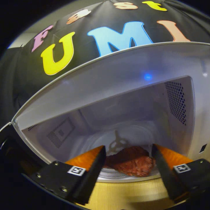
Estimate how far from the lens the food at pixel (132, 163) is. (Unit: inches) about 5.6 inches
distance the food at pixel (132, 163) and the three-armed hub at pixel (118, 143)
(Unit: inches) about 3.8 inches
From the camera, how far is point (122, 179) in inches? about 4.9 inches
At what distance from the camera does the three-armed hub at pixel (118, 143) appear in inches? about 9.3 inches
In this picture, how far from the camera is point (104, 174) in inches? about 5.8 inches
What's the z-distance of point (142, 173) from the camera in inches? about 4.4 inches
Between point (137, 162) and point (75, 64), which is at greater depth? point (75, 64)
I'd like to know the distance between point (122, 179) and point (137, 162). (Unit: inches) about 2.0 inches
